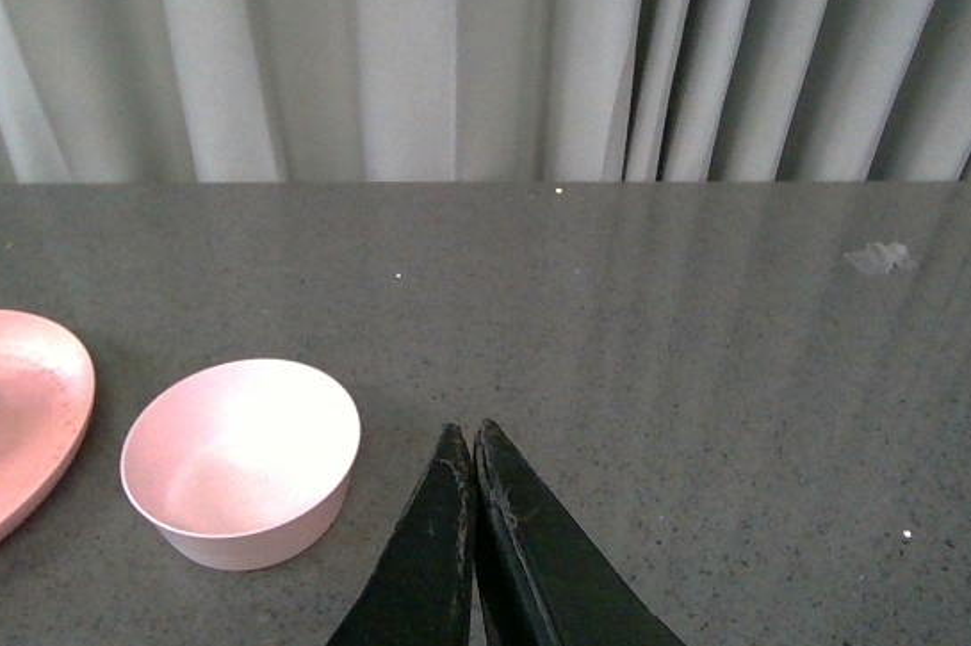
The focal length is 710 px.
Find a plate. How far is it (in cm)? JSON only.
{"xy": [27, 371], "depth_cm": 47.0}
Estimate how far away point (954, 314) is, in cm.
52.2
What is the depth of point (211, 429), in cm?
41.1
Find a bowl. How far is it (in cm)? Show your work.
Position in the image: (237, 461)
Opposite edges: (167, 538), (329, 376)
Size in the image = sqrt((329 - 167)^2 + (538 - 376)^2) = 229 px
True size ≈ 12.2 cm
Distance from the camera = focal length * true size / size in the image = 710 * 12.2 / 229 = 37.8 cm
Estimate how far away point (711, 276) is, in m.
0.569
